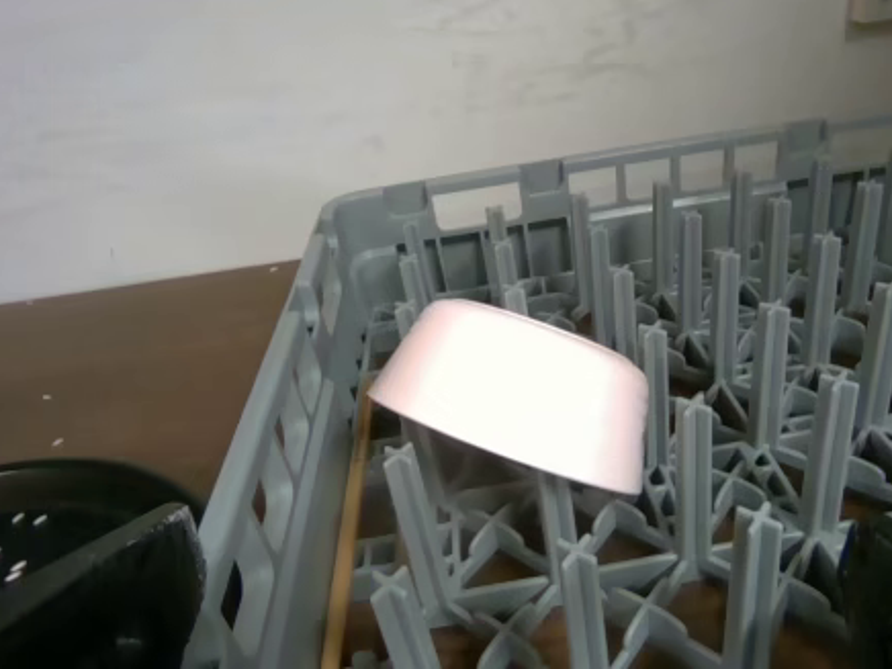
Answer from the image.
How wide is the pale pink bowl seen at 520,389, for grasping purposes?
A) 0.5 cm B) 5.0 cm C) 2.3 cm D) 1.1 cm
B) 5.0 cm
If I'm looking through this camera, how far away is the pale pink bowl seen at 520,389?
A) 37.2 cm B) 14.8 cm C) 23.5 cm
C) 23.5 cm
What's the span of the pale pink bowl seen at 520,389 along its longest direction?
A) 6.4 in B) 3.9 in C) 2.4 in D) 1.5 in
B) 3.9 in
